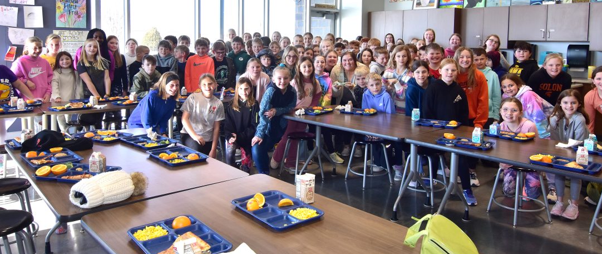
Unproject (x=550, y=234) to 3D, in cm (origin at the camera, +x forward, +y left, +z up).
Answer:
(378, -191, -83)

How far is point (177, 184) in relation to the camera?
2.56 meters

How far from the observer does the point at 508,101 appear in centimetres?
426

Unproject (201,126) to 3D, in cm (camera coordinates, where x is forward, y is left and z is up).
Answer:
(472, 97, 0)

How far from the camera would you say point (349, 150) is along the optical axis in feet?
21.1

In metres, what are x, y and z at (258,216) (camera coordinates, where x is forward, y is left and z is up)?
(2.07, 0.18, -0.38)

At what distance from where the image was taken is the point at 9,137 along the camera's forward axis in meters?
6.51

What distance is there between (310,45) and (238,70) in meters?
1.58

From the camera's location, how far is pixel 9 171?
17.6ft

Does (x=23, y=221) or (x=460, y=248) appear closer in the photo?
(x=460, y=248)

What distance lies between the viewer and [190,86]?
6.74 metres

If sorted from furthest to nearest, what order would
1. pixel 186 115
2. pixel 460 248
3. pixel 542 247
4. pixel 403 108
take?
pixel 403 108 > pixel 186 115 > pixel 542 247 > pixel 460 248

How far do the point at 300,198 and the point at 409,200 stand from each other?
251 cm

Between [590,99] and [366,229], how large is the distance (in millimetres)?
4082

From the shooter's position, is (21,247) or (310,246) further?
(21,247)

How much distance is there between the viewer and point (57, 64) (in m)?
5.81

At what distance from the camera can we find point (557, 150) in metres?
3.37

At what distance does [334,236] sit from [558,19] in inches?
327

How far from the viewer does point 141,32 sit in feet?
28.5

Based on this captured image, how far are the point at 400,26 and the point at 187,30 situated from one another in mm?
4759

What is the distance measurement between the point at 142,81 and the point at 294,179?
2.37 metres

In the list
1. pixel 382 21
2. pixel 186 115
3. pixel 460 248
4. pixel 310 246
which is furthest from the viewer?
pixel 382 21

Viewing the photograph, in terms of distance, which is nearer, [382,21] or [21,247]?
[21,247]
